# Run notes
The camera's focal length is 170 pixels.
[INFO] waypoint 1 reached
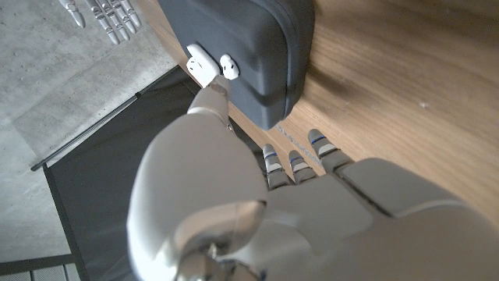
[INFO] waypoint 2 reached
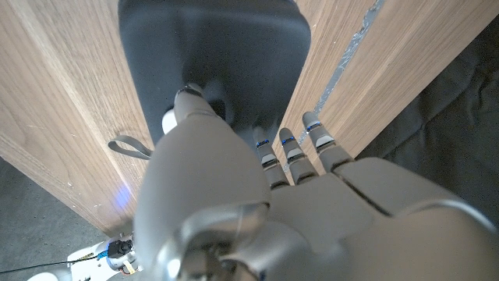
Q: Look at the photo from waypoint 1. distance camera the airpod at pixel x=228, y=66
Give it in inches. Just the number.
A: 7.6
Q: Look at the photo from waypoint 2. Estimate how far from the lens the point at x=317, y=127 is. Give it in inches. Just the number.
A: 4.7
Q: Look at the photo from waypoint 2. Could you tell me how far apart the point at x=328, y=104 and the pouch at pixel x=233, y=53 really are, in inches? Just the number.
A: 10.1
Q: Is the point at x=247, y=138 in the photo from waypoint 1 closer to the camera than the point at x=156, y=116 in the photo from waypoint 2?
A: No.
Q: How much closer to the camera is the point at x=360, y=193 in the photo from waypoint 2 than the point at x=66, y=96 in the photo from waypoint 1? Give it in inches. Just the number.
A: 29.5
